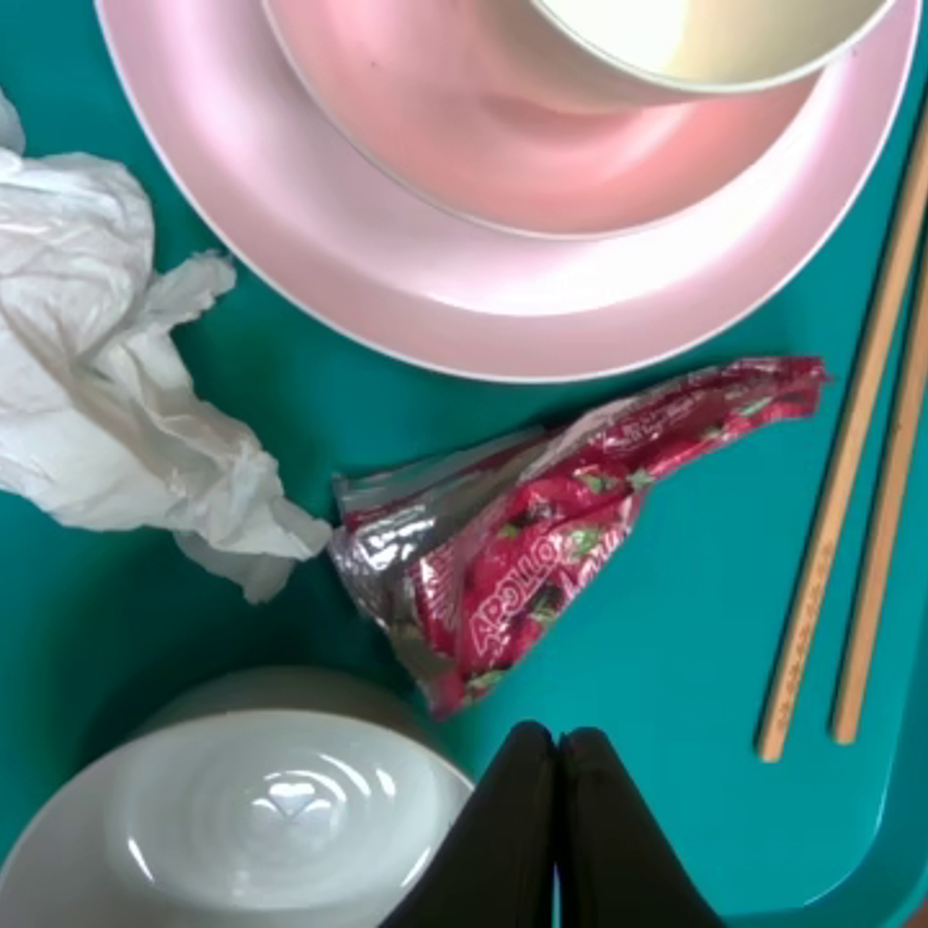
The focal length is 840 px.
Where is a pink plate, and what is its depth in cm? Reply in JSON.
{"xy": [542, 171], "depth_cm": 20.1}
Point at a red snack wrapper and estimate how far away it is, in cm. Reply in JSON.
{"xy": [485, 529], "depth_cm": 18.9}
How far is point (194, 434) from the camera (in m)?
0.177
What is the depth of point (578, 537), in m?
0.215
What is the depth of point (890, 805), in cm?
28.0
